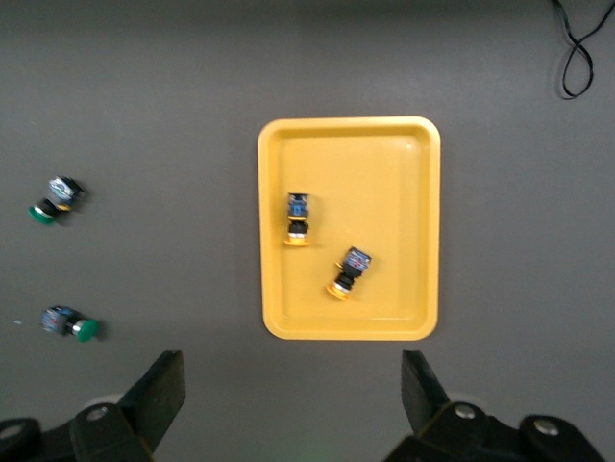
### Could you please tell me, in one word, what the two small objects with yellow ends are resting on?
Tray

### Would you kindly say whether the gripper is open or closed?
It is open

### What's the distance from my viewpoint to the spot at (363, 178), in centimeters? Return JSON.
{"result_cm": 57.2}

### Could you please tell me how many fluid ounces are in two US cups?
16 fluid ounces

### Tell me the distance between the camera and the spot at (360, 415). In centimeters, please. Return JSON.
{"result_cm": 61.3}

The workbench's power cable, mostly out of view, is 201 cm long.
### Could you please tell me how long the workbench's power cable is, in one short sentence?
The workbench's power cable is 201 cm long.

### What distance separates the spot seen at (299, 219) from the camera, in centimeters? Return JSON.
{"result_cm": 54.7}

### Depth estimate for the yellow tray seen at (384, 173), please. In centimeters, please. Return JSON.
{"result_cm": 56.9}

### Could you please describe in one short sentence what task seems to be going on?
The robot seems to be sorting small objects, with the yellow-ended ones placed in the tray.

